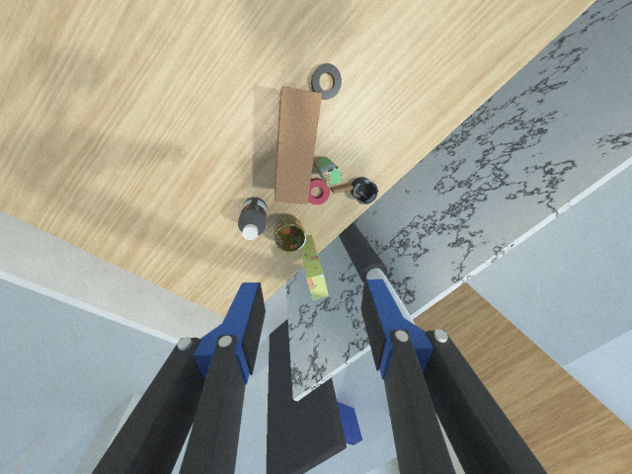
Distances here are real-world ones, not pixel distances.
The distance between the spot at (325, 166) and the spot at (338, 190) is 3.7 in.
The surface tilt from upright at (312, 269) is 0°.
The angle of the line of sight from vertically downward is 30°.
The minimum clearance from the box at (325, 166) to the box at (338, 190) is 1.8 in.
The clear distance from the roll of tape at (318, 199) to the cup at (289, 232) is 2.0 in.
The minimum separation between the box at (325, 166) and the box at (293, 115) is 0.9 in.
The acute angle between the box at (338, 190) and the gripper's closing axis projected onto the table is 10°.
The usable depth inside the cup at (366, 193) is 1.7 in.
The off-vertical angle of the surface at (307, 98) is 90°.
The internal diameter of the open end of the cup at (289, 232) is 2.8 in.
